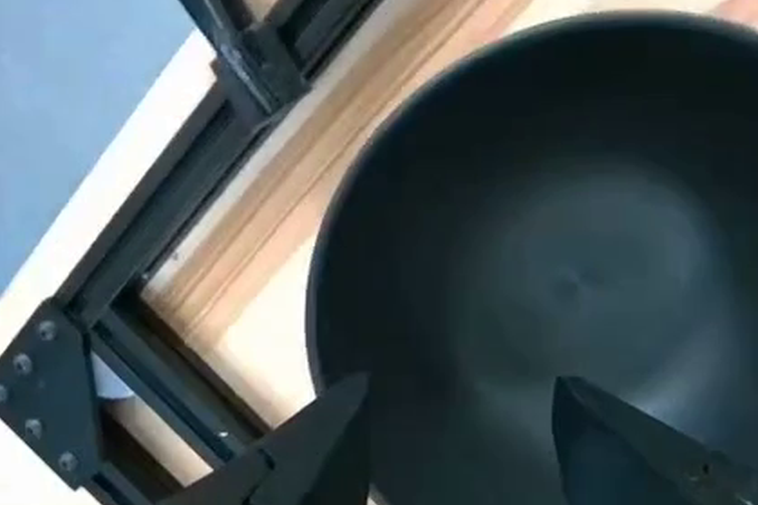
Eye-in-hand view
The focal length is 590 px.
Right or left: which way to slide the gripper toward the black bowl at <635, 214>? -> right
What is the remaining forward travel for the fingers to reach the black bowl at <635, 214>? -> about 3.6 inches
